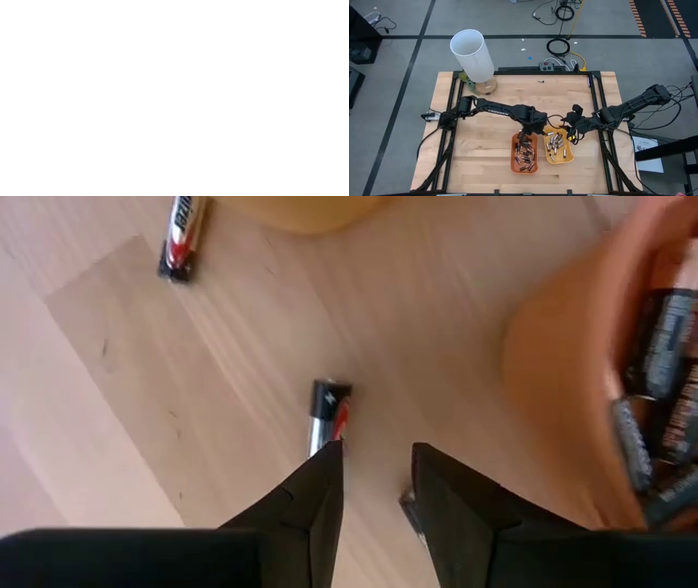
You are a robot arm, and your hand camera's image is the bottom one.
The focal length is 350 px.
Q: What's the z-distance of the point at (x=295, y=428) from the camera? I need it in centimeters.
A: 13.6 cm.
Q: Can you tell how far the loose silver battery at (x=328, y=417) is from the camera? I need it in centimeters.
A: 12.5 cm.
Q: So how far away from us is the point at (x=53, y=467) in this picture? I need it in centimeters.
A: 14.6 cm.
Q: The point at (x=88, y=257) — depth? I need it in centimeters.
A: 13.2 cm.
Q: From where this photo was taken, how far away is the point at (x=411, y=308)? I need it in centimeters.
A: 12.6 cm.
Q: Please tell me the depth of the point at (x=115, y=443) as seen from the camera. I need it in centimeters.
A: 14.3 cm.
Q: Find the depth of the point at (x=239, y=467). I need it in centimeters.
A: 14.0 cm.
